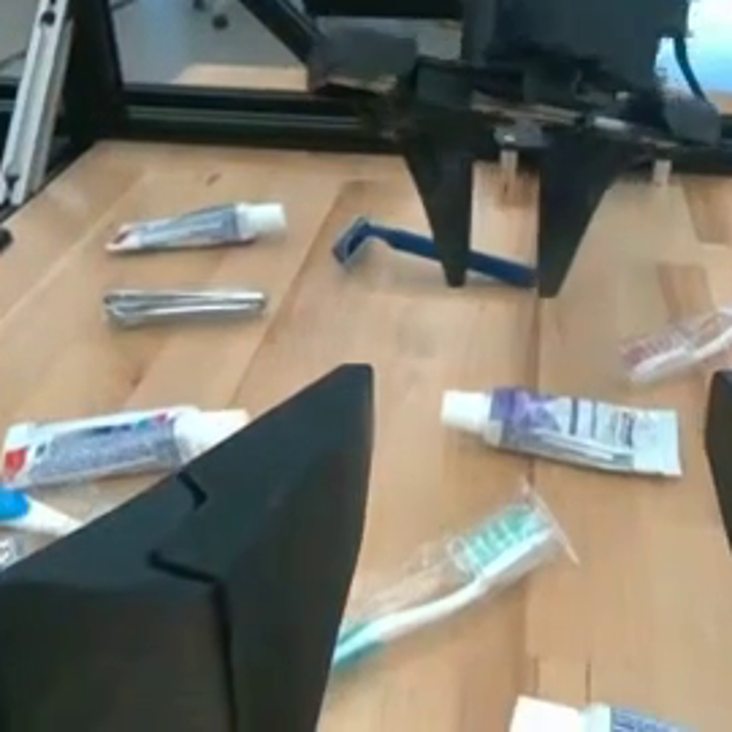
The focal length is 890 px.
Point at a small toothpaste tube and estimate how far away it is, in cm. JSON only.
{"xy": [565, 429], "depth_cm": 36.5}
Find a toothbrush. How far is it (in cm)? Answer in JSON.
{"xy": [511, 543], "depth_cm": 31.3}
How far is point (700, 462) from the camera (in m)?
0.373
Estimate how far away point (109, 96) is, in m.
0.638
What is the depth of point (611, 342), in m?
0.447
